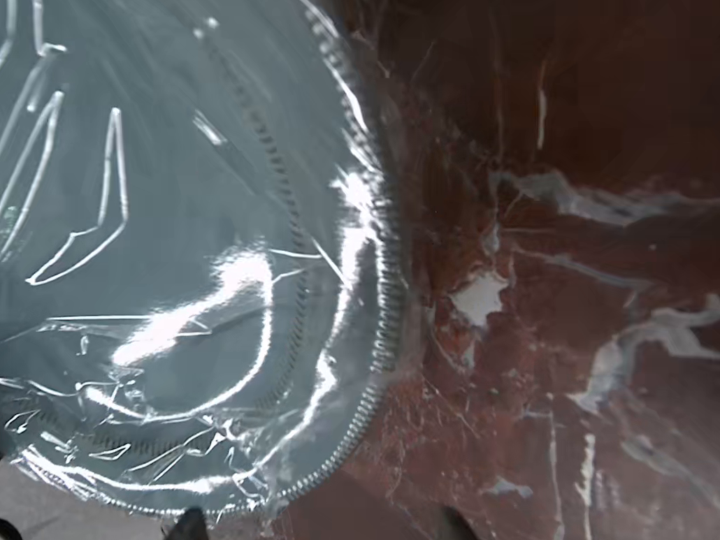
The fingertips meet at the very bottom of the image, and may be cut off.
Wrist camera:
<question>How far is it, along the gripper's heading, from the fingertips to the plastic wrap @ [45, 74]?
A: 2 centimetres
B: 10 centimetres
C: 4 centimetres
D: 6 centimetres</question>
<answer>D</answer>
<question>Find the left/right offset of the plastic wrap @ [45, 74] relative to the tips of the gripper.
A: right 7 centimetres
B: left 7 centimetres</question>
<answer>B</answer>
